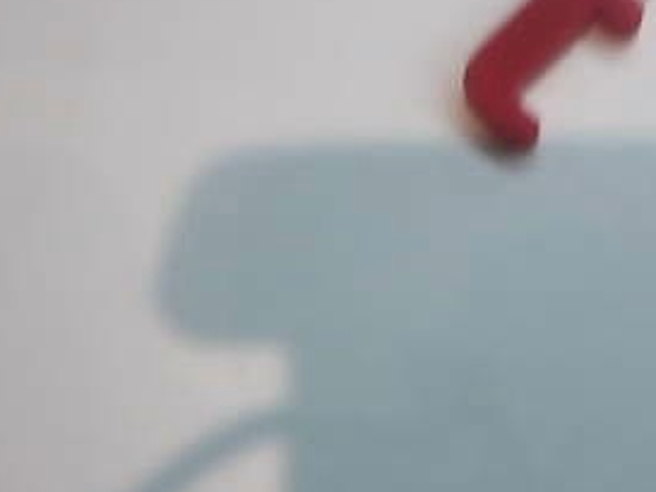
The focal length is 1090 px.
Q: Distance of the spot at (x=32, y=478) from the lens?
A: 13.7 centimetres
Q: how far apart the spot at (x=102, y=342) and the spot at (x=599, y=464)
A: 6.3 centimetres
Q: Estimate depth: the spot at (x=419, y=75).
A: 13.7 centimetres
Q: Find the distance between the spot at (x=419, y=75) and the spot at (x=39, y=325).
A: 5.7 centimetres
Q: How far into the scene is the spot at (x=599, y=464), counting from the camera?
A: 12.7 centimetres
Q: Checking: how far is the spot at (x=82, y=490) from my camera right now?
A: 13.6 centimetres
